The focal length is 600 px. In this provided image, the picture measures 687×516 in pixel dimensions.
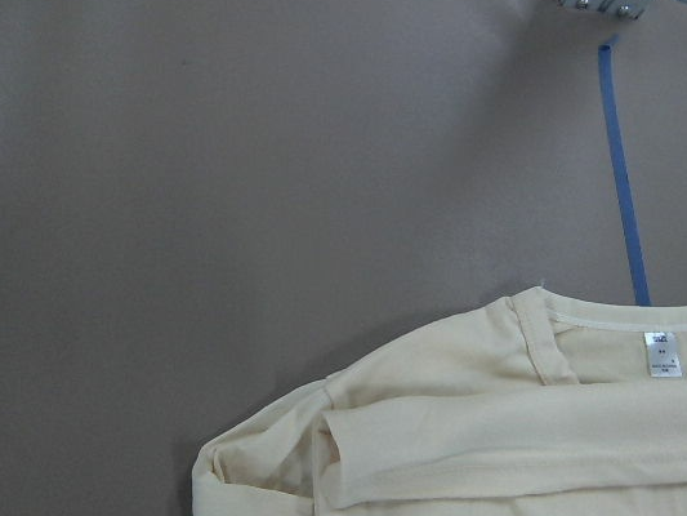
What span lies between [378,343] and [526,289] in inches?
3.67

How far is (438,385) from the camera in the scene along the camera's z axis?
0.31 m

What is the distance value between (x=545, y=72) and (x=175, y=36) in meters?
0.24

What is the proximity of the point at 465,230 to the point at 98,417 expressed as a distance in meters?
0.21

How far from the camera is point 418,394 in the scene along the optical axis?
0.999 feet

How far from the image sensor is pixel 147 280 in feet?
0.99

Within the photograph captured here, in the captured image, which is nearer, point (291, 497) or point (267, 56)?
point (291, 497)

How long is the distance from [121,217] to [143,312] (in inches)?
2.06

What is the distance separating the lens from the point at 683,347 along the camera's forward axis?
34.1cm

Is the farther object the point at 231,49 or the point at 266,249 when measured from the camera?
the point at 231,49

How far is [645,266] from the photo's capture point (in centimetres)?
35.8

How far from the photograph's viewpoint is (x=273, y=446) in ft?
0.92

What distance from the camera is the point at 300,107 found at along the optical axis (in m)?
0.35

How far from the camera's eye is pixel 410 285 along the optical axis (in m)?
0.33

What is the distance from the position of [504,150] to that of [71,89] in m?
0.25

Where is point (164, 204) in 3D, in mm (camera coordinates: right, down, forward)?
(-93, -28, 318)

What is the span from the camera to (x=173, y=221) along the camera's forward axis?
1.036 feet

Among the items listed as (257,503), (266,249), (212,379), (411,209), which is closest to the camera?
(257,503)

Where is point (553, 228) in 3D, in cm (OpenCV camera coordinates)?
(12.6, -1.7, 35.5)

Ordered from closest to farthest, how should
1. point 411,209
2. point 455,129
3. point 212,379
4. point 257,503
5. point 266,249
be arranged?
point 257,503, point 212,379, point 266,249, point 411,209, point 455,129

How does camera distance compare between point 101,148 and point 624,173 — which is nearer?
point 101,148

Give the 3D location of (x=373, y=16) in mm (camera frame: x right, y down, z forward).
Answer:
(19, -156, 386)

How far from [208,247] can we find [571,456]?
217mm
